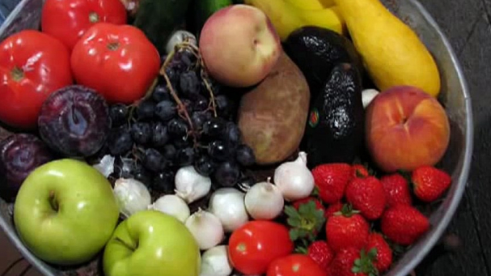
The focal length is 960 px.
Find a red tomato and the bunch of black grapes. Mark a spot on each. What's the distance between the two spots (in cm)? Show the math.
Red tomato: at (23, 77), depth ~ 78.0 cm
Bunch of black grapes: at (179, 129), depth ~ 74.7 cm
Gap in the image plane ~ 13.5 cm
Depth gap = 78.0 - 74.7 = 3.3 cm
Distance = sqrt(gap in the image plane**2 + depth gap**2) = sqrt(13.5**2 + 3.3**2) = 13.9 cm
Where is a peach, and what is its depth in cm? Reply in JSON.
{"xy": [406, 129], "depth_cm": 76.2}
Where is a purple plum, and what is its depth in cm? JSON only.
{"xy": [74, 121], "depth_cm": 75.0}
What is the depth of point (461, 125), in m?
0.790
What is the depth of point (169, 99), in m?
0.765
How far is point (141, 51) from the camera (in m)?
0.784
